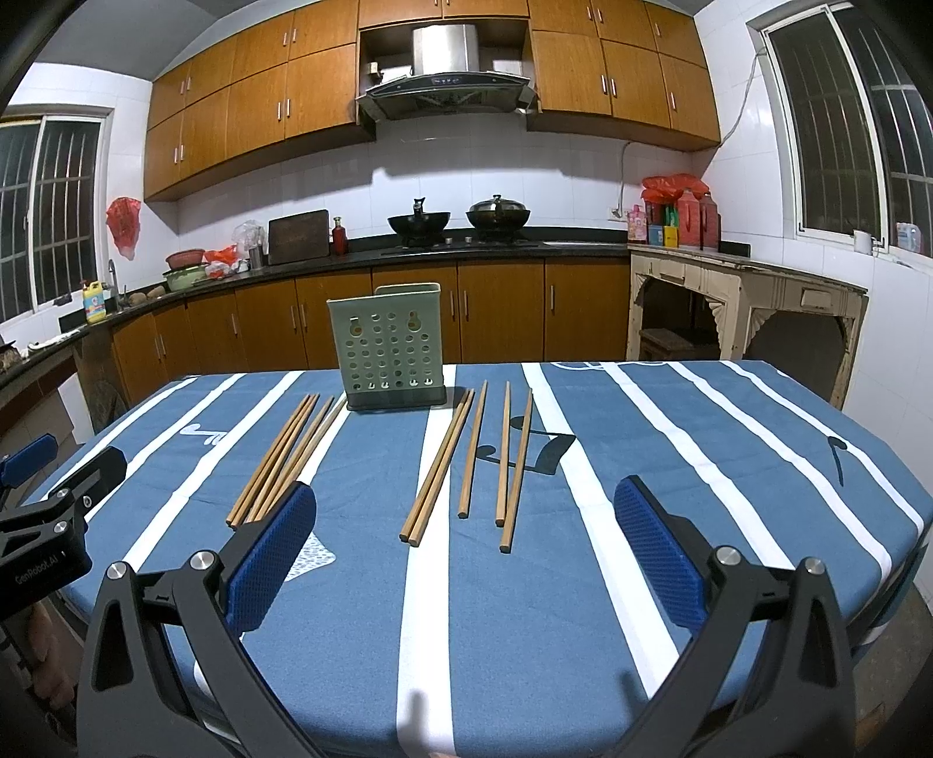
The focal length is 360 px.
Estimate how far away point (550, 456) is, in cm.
34.1
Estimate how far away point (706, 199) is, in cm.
152.9
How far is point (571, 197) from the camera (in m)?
1.88
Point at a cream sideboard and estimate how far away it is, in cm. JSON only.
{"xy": [740, 302], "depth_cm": 72.9}
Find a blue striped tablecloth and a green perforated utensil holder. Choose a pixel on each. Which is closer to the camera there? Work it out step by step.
Blue striped tablecloth: at (700, 467), depth ≈ 29.5 cm
Green perforated utensil holder: at (389, 351), depth ≈ 42.4 cm
Compare the depths: 29.5 < 42.4
Answer: blue striped tablecloth
